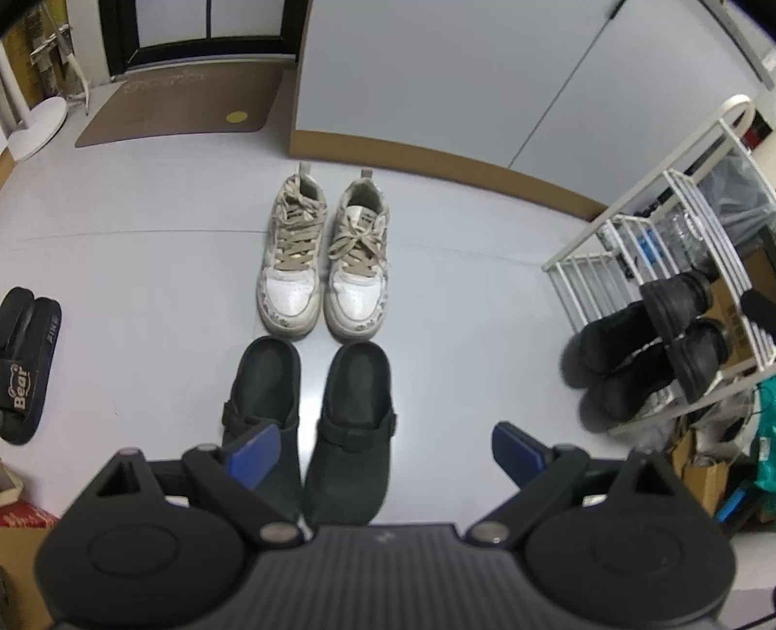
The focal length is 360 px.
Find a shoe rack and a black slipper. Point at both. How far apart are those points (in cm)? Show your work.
Shoe rack: pixel (623, 250), depth ≈ 57.9 cm
Black slipper: pixel (346, 484), depth ≈ 45.0 cm
Difference in the image plane ≈ 64.4 cm
Depth difference = 57.9 − 45.0 = 12.9 cm
Distance = √(difference in the image plane² + depth difference²) = √(64.4² + 12.9²) = 65.7 cm
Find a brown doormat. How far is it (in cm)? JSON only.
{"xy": [233, 95], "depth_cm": 76.7}
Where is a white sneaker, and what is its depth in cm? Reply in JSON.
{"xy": [289, 283], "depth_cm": 54.0}
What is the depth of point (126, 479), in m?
0.08
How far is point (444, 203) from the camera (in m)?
0.77
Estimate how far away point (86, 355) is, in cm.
46.6
